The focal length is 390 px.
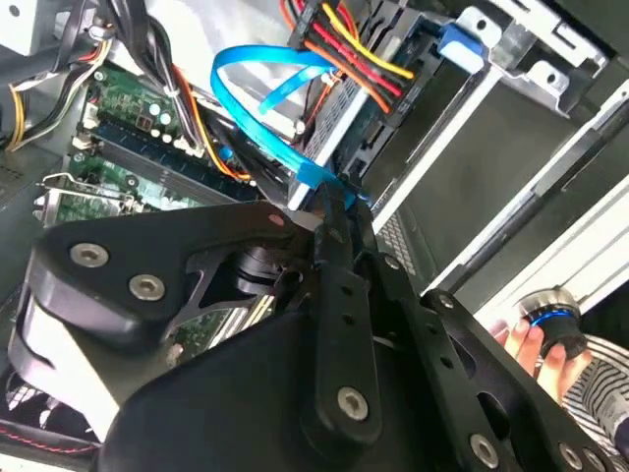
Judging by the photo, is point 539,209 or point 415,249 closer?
point 539,209

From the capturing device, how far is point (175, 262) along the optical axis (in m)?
0.079

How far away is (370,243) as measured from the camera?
132 millimetres

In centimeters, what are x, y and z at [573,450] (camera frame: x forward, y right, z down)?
(7.9, 5.3, 4.4)

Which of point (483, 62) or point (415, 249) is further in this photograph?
point (415, 249)

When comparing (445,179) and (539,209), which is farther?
(445,179)

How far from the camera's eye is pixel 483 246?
18.0 cm

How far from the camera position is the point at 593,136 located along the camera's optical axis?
0.150 m

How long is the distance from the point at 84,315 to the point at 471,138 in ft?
0.825

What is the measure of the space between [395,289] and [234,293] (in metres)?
0.045

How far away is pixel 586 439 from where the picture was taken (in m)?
0.084

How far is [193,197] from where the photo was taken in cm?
32.7

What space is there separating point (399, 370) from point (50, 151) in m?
0.347

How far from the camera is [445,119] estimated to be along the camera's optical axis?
16.3 centimetres

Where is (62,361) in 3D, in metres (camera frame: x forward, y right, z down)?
(0.068, -0.044, 0.022)

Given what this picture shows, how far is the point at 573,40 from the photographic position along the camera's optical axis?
13.0 cm

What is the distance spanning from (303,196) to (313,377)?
0.129 metres

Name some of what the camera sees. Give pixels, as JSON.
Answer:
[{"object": "blue flat cable", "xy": [284, 89]}]
